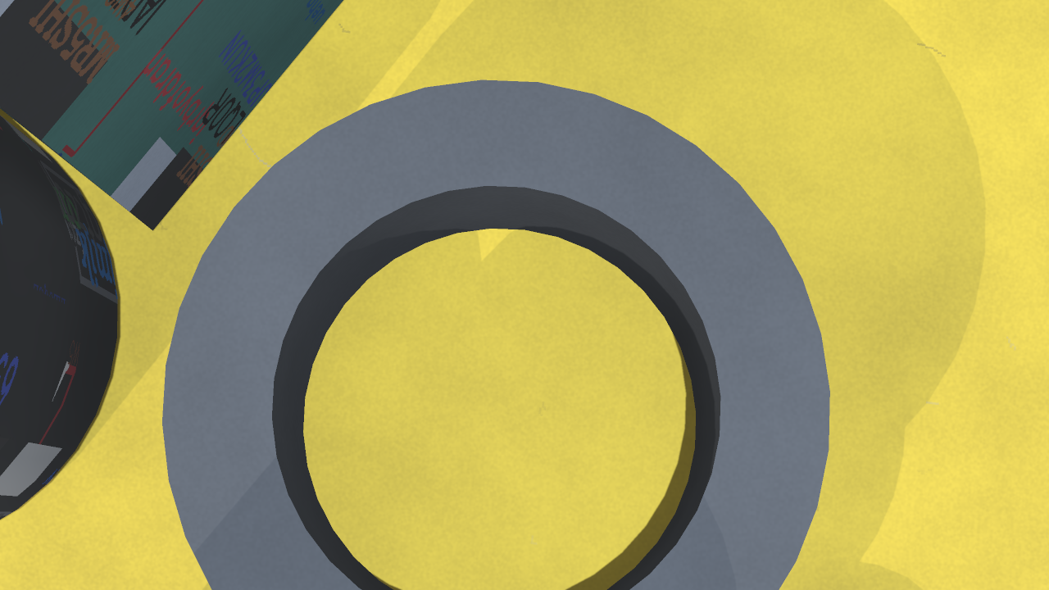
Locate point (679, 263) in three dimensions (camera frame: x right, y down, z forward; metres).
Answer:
(0.026, -0.005, 0.336)

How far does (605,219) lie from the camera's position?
0.342 m

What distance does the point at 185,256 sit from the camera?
0.385 m

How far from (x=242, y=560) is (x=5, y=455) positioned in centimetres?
4.4

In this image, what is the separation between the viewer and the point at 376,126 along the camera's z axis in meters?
0.339

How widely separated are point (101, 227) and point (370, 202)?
0.074m

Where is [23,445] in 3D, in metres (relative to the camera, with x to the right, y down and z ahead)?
(-0.086, 0.026, 0.337)

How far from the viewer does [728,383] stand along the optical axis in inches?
13.14

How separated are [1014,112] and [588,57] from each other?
0.278 feet

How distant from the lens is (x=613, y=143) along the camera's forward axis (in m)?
0.339

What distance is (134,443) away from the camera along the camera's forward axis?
14.98 inches

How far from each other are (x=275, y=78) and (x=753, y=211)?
10.4 centimetres

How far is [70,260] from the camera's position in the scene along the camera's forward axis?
34.0cm

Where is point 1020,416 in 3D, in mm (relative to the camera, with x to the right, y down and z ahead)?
(96, 24, 381)

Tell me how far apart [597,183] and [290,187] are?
53 mm

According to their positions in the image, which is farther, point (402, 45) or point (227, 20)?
point (402, 45)

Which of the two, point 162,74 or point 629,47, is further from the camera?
point 629,47

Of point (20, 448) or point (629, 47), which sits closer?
point (20, 448)

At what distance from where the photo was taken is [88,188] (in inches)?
15.21

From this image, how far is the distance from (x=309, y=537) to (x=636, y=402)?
0.079 metres

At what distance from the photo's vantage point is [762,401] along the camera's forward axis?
333mm
